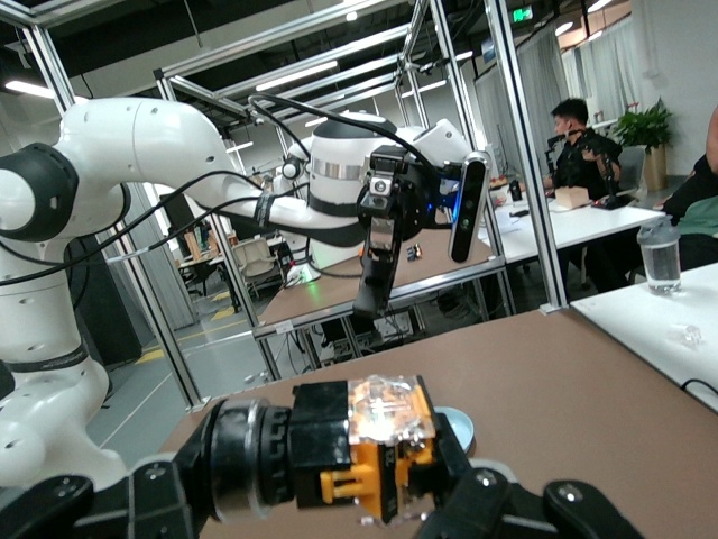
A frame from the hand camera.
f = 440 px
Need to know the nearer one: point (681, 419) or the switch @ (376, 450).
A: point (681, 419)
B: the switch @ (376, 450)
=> B
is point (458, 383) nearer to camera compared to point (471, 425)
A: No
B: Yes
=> A
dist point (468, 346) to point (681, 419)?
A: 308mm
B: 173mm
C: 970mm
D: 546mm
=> D
